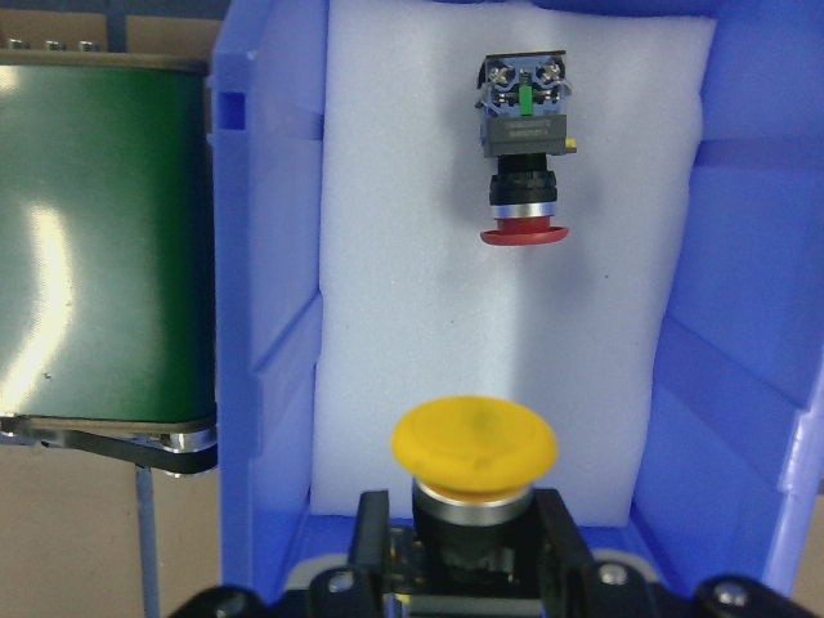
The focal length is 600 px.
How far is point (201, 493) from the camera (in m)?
0.364
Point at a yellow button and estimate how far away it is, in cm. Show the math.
Location: (465, 444)
Edge pixels: (392, 445), (556, 445)
Apparent size = 556 − 392 = 164 px
True size ≈ 4.0 cm
Depth = focal length × true size / apparent size = 600 × 4.0 / 164 = 14.6 cm
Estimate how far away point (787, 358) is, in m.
0.211
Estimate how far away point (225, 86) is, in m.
0.169
